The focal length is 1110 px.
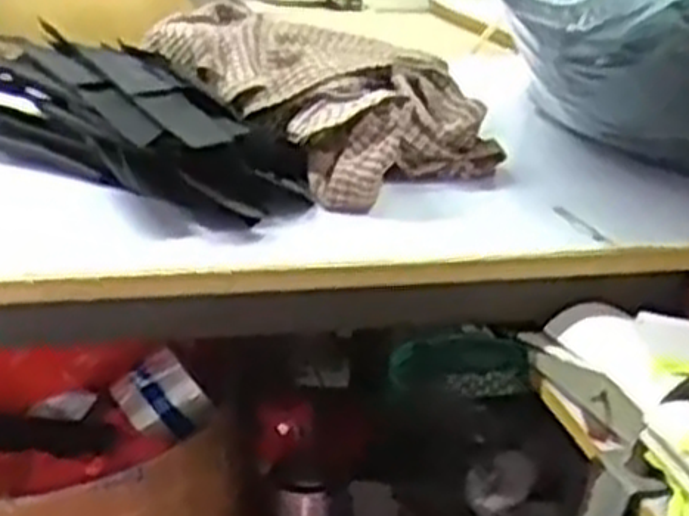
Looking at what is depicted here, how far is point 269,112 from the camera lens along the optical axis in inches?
34.58

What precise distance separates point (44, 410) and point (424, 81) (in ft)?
1.349

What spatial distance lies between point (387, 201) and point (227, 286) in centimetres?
20.0

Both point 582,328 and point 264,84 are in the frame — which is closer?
point 582,328

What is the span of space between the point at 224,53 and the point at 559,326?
13.84 inches

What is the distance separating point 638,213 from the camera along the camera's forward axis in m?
1.026

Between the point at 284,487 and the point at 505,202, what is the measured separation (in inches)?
11.08

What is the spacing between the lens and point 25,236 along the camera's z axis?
2.529 feet

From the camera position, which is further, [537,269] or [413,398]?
[413,398]

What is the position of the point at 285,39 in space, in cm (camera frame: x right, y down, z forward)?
(-4.9, -18.3, 92.3)

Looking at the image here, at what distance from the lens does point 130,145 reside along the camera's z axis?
0.752 m

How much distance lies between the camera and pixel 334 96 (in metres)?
0.868

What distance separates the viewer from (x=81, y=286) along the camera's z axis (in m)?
0.662

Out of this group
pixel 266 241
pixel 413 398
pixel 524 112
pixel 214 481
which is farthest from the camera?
pixel 413 398

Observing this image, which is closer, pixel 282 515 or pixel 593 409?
pixel 593 409

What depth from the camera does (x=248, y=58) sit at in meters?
0.883

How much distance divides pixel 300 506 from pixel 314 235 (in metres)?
0.252

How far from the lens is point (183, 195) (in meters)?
0.740

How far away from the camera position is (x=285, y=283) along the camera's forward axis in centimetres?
69.9

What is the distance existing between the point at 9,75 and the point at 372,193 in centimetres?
32.6

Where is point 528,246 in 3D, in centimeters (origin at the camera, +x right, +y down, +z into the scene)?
(13.1, -0.8, 79.3)

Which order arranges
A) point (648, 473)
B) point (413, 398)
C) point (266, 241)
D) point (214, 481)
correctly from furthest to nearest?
point (413, 398) > point (214, 481) > point (266, 241) > point (648, 473)

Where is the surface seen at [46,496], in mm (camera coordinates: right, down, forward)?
(-205, 164, 752)
